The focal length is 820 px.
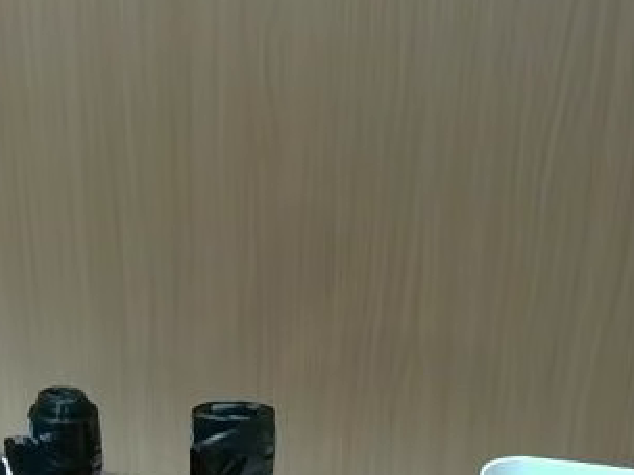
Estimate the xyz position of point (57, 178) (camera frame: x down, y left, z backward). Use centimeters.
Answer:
(-4.6, 20.3, -63.5)

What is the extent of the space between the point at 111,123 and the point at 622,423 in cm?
42.4

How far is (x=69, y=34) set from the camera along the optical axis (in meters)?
0.610

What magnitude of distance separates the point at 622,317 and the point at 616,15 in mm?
191

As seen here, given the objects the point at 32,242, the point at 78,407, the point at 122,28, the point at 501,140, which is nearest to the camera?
the point at 78,407

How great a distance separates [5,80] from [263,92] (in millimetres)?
208

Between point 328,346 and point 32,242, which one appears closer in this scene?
point 328,346

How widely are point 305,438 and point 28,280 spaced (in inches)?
10.26

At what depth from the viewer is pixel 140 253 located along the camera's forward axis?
631 millimetres

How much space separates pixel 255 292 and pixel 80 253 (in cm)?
14.7

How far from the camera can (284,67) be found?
1.895 ft

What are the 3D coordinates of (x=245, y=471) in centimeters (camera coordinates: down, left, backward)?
(12.2, 3.7, -41.7)

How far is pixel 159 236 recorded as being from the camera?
24.57 inches

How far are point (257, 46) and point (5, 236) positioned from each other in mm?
260

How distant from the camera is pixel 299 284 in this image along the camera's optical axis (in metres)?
0.607

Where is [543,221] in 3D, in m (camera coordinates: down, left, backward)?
(-0.009, -0.148, -0.557)

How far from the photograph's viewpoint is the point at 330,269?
59.9cm

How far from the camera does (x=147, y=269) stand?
2.074 ft

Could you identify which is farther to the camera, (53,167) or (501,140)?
(53,167)

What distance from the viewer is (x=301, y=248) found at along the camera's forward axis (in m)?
0.600

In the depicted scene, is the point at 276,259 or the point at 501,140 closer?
the point at 501,140

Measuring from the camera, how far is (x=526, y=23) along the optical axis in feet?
1.758

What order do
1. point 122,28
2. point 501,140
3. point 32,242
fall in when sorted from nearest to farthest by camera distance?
point 501,140 → point 122,28 → point 32,242
